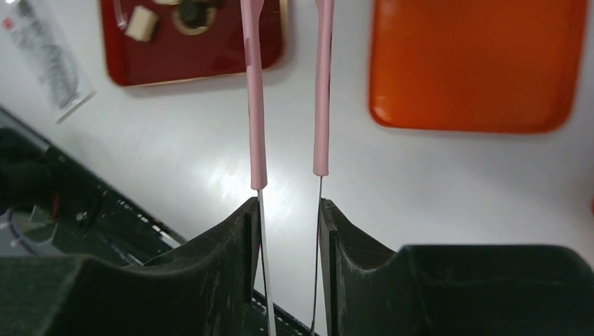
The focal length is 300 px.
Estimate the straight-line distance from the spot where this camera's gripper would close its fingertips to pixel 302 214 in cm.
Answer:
21.3

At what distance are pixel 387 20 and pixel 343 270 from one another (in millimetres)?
316

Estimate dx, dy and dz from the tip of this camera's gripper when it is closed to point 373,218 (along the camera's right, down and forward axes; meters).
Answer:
(0.084, 0.039, 0.191)

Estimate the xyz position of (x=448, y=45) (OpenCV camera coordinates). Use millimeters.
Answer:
(147, -121, 304)

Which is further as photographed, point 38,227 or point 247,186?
point 38,227

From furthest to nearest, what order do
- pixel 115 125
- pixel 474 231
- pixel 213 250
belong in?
pixel 115 125
pixel 474 231
pixel 213 250

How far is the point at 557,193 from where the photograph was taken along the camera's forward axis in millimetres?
295

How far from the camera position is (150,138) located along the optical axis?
0.398 meters

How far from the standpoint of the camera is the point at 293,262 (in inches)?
14.47

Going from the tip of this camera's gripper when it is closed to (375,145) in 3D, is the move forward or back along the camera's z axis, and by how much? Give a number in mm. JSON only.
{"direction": "forward", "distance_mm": 182}

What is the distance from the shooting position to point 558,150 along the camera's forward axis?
291 mm

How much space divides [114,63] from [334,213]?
0.400 metres

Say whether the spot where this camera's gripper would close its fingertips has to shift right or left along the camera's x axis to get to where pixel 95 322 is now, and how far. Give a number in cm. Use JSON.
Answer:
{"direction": "left", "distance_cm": 1.8}

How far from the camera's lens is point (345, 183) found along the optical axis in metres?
0.343

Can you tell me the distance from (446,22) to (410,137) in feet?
0.389

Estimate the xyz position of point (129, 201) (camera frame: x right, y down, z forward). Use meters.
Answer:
(-0.238, 0.049, 0.417)

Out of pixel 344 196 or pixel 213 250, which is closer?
pixel 213 250

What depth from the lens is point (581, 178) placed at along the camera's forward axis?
289mm

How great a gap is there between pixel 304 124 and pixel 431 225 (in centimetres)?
17.7

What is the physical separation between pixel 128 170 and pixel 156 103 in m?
0.101

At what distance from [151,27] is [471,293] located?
43.8 centimetres

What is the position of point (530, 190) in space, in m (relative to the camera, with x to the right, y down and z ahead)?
(0.228, 0.023, 0.300)

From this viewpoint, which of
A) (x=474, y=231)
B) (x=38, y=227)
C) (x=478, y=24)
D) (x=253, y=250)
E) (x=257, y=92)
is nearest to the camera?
(x=253, y=250)

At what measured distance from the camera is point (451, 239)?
0.322 metres

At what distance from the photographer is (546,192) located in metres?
0.297

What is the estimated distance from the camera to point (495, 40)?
11.54 inches

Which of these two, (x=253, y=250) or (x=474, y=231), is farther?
(x=474, y=231)
